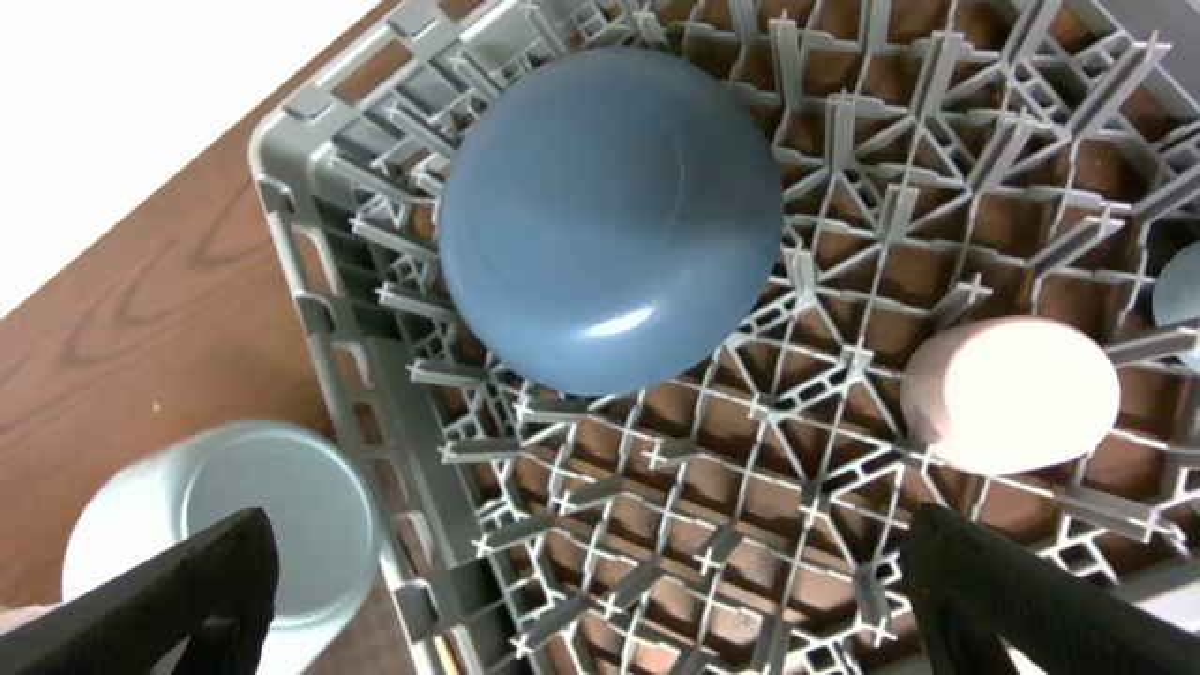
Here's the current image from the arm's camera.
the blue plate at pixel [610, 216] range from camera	29.9 centimetres.
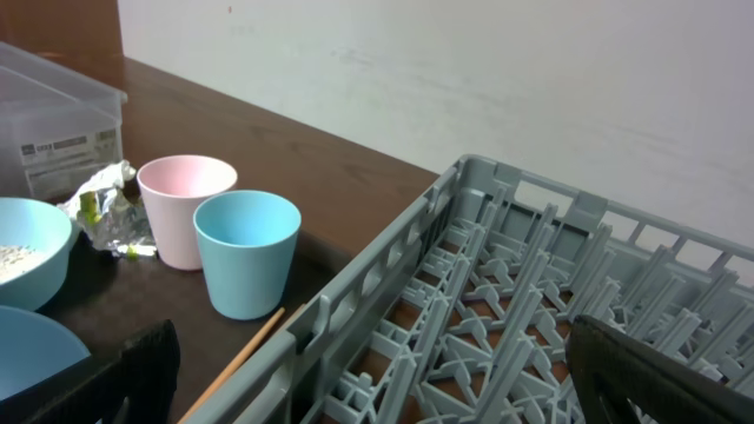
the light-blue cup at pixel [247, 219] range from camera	31.7 centimetres.
